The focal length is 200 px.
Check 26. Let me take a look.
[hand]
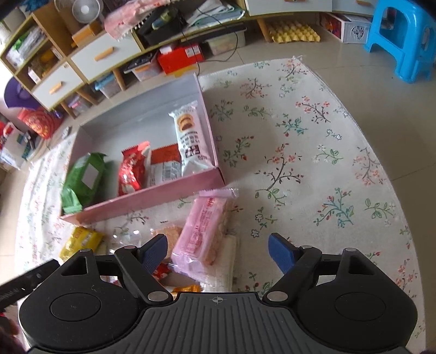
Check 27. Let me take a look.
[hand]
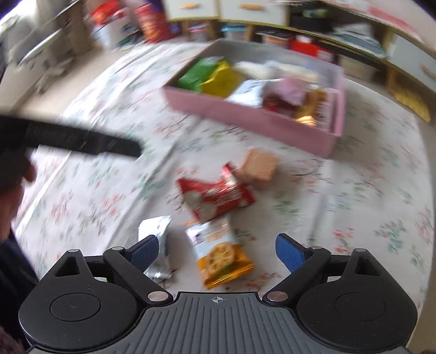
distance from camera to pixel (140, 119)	0.30 m
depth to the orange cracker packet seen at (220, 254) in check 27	0.18 m
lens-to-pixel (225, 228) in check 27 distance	0.19 m
